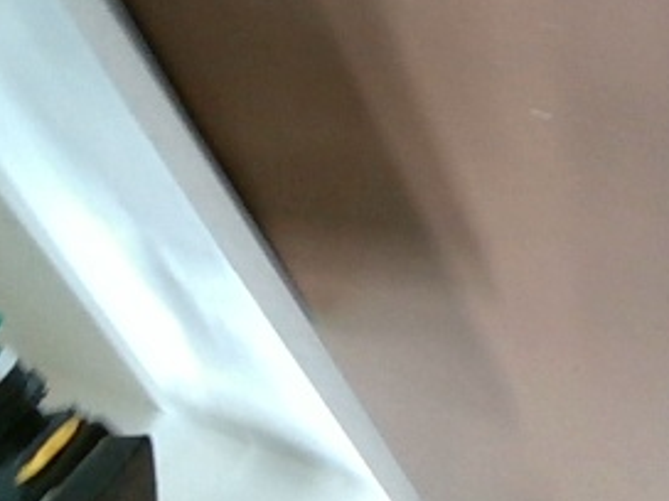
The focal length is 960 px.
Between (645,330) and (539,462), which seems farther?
(539,462)

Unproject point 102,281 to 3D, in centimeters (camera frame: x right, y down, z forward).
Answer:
(-12.7, 1.5, 56.7)

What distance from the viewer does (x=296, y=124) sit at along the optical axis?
40.7 centimetres

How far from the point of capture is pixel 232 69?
41.3cm

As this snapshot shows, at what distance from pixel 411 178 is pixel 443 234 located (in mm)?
28

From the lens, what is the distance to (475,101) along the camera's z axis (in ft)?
1.04

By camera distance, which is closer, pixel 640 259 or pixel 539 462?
pixel 640 259

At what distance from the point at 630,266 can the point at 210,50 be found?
8.03 inches

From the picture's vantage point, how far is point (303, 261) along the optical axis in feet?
1.60

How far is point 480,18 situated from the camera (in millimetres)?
289

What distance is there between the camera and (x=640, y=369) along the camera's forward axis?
0.35 m

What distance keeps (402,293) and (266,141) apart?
9.2cm

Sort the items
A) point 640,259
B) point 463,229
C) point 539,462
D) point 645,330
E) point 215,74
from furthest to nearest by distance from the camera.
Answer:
1. point 539,462
2. point 215,74
3. point 463,229
4. point 645,330
5. point 640,259

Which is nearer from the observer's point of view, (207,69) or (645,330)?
(645,330)

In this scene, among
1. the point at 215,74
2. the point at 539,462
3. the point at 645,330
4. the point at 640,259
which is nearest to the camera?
the point at 640,259

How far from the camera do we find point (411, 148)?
0.36m

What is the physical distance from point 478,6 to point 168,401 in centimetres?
38.6

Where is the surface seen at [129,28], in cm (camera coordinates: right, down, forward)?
(-9.2, -10.2, 44.5)

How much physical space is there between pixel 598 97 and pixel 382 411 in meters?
0.30

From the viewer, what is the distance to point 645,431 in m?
0.38

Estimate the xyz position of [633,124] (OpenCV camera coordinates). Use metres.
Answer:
(0.089, -0.037, 0.274)

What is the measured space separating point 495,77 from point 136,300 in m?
0.33

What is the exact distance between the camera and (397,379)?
19.78 inches
